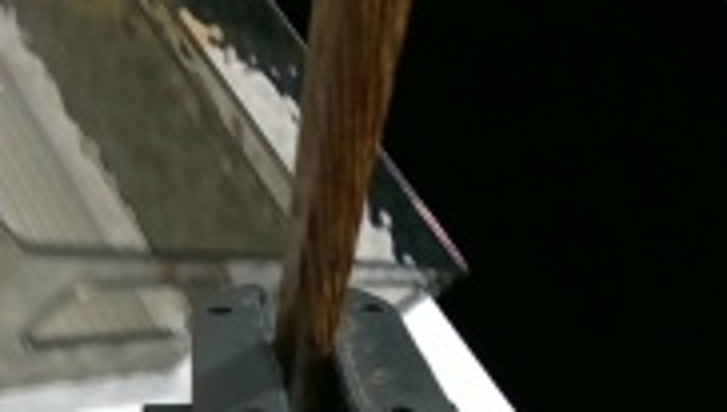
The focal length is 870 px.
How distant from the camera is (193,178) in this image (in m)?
0.359

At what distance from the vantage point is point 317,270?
88 mm

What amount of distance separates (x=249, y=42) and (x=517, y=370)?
83.7cm

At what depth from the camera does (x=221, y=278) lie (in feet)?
0.927

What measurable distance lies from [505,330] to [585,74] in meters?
0.363

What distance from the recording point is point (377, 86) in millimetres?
77

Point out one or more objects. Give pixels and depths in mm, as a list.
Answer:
- long brown chopstick (357,58): 75 mm

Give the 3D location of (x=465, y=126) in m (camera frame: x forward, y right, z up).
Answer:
(1.299, 0.139, 0.111)

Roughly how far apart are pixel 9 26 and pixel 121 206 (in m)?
0.124

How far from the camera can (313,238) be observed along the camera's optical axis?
0.087 metres

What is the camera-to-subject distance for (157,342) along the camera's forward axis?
301 mm

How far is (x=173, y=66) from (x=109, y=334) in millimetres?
144

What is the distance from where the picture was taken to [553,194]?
1.255 metres

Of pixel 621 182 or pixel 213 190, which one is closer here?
pixel 213 190

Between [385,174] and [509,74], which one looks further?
[509,74]

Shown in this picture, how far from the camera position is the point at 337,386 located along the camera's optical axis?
90 millimetres

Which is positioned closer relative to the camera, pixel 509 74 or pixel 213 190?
pixel 213 190

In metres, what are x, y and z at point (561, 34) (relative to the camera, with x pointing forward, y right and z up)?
(1.257, 0.258, 0.227)
